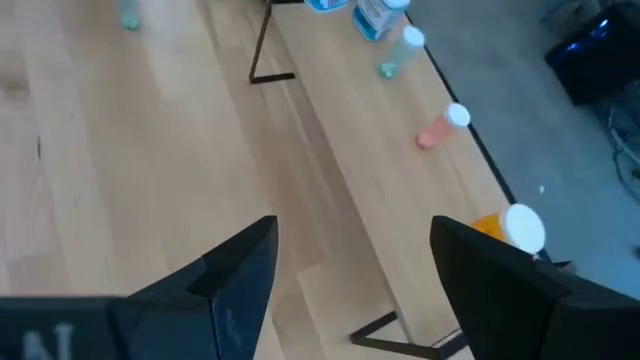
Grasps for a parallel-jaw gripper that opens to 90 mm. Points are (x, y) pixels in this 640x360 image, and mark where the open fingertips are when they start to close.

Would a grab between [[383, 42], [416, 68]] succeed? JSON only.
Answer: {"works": true}

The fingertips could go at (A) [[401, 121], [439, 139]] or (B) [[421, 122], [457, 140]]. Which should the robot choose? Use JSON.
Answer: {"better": "B", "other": "finger_hits_object"}

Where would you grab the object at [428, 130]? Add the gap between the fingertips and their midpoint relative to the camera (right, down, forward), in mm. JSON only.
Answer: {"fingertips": [[426, 111], [455, 146]], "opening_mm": 49, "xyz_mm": [133, -51, 351]}

